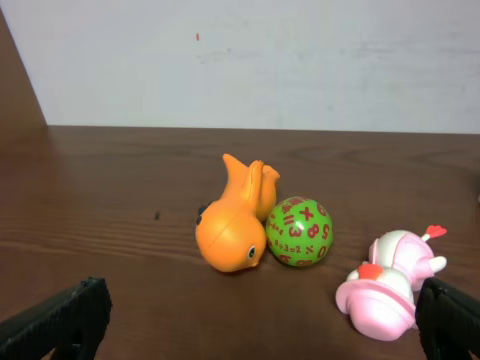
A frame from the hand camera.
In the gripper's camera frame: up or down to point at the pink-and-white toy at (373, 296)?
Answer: down
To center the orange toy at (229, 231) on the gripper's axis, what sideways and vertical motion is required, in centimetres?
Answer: 2.5 cm to the left, then 9.9 cm down
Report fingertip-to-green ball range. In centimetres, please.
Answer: about 20.5 cm
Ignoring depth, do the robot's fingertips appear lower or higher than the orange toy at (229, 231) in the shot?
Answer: lower
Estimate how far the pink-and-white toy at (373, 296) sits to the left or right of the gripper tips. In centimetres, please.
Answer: 8.8 cm to the right
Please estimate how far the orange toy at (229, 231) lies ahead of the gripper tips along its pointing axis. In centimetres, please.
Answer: about 17.4 cm
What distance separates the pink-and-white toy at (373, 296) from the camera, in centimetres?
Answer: about 24.5 cm
